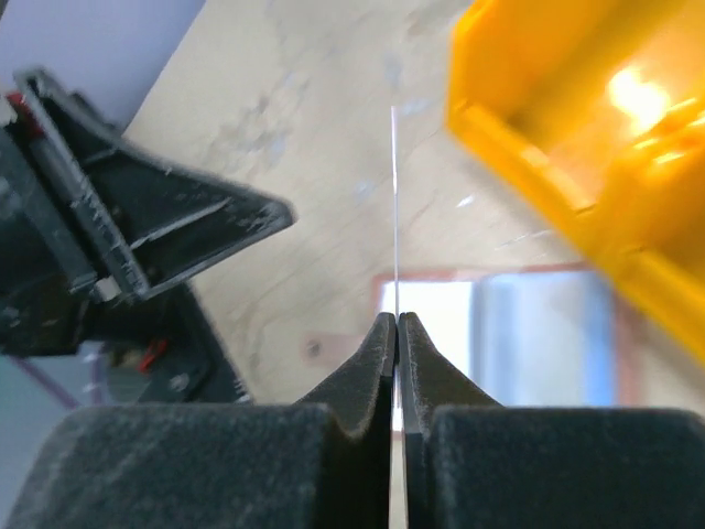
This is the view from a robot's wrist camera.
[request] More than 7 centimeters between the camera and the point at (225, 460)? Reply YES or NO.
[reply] NO
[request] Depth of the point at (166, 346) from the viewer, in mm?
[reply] 444 millimeters
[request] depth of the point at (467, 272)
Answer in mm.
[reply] 293 millimeters
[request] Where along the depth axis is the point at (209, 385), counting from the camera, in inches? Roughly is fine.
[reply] 16 inches
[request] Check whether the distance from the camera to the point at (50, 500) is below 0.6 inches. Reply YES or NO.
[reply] NO
